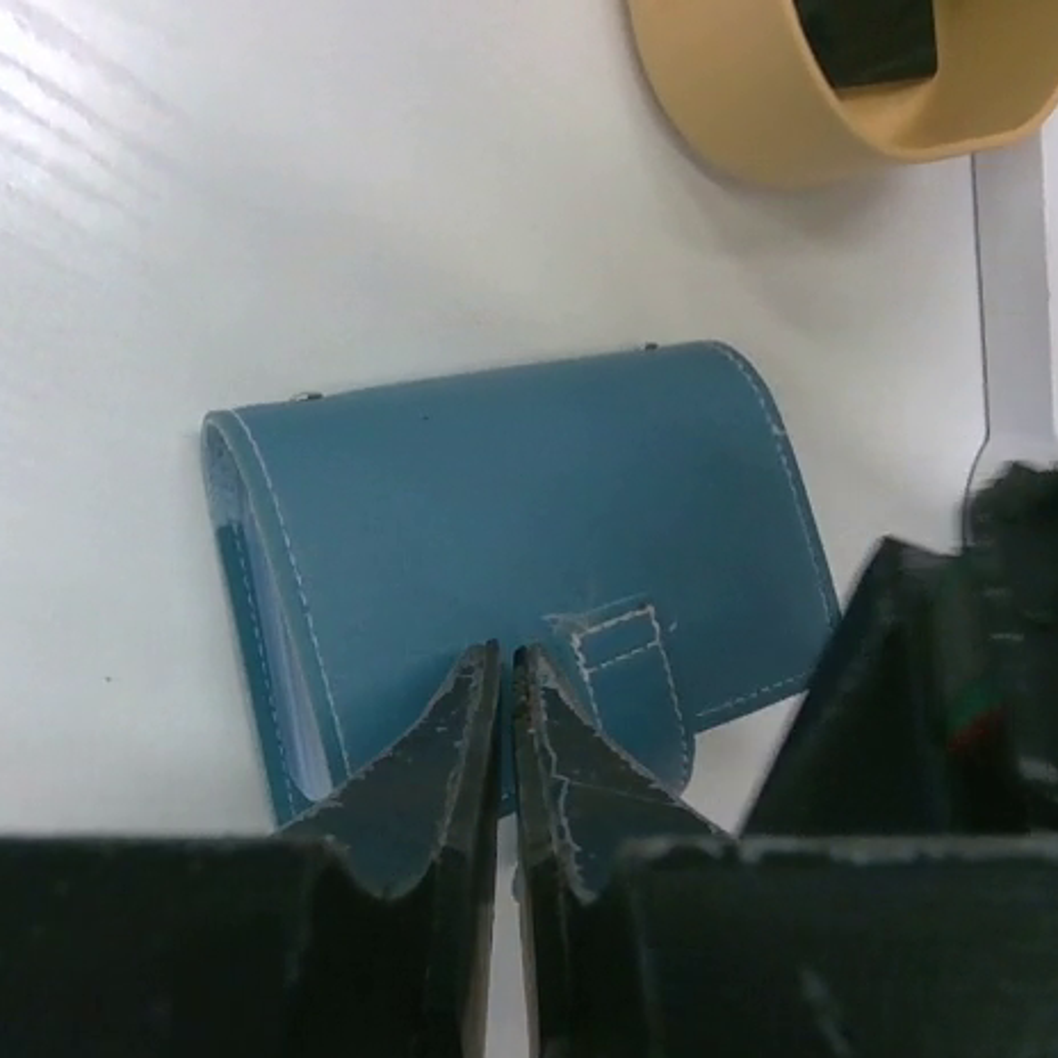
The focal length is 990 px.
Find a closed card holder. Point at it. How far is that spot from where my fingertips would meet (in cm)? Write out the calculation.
Where the fingertips would meet: pixel (504, 662), depth ≈ 15.0 cm
Closed card holder: pixel (511, 514), depth ≈ 16.2 cm
Forward = object depth - fingertip depth = 16.2 - 15.0 = 1.2 cm
Right of the fingertips ≈ 0.1 cm
Down from the fingertips ≈ -2.3 cm
Total distance = sqrt(forward^2 + right^2 + down^2) = sqrt(1.2^2 + 0.1^2 + (-2.3)^2) = 2.6 cm
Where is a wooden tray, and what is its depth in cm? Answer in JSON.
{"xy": [762, 142], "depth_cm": 19.0}
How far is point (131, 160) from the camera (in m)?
0.151
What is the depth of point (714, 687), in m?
0.171
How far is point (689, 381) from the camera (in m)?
0.183
